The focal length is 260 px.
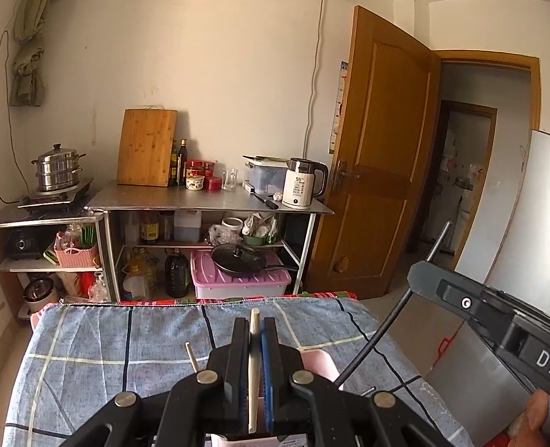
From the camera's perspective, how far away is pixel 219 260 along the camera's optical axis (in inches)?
52.93

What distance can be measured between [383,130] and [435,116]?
0.533 m

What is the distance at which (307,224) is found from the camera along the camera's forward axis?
1413mm

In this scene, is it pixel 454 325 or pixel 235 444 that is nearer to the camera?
pixel 235 444

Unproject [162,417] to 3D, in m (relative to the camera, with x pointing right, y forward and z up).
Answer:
(-0.030, 0.052, -0.052)

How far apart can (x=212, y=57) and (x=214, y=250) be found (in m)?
1.132

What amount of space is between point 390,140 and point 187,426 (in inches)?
65.95

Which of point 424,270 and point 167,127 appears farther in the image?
point 167,127

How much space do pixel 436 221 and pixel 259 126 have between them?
2.935m

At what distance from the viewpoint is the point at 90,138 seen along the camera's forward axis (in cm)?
119.7

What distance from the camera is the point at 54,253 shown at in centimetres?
94.3

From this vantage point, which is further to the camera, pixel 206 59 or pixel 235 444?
pixel 206 59

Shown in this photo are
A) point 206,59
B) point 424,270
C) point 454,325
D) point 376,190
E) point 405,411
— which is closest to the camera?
point 405,411

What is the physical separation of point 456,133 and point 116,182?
3.825m

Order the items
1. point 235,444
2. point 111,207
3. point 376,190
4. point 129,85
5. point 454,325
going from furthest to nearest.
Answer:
point 454,325 → point 376,190 → point 129,85 → point 111,207 → point 235,444

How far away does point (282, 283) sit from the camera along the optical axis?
4.592 feet

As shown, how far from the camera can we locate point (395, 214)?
1.689 metres

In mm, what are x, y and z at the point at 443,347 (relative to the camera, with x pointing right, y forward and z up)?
(1030, 1216, -693)

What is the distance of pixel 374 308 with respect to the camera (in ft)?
5.977

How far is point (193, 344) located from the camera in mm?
432

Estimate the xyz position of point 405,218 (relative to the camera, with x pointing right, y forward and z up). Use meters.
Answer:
(0.942, 1.738, 0.062)

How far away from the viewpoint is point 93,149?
1.225m

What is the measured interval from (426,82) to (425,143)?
0.440m
